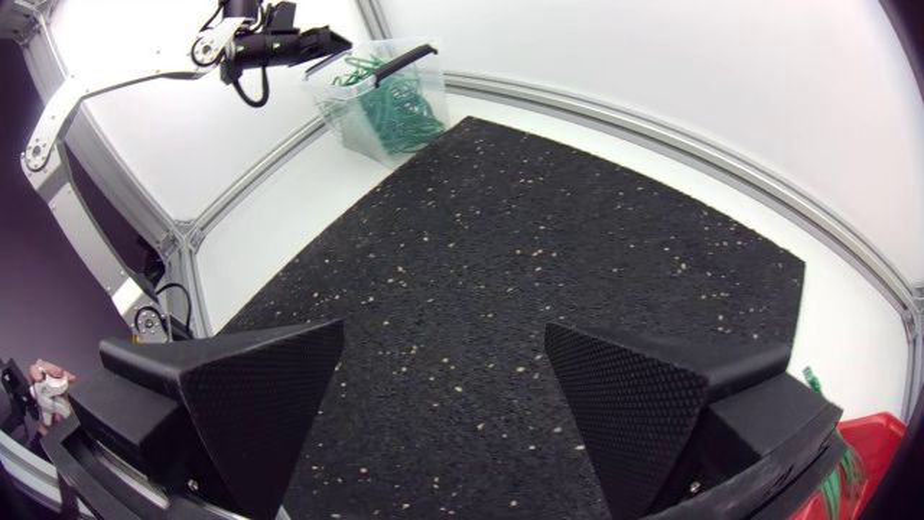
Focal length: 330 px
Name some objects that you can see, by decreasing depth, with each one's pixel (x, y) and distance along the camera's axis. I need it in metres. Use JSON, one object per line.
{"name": "green cable", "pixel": [397, 110], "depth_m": 0.481}
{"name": "clear plastic bin", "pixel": [384, 100], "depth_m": 0.453}
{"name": "black speckled rubber mat", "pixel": [446, 279], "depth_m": 0.362}

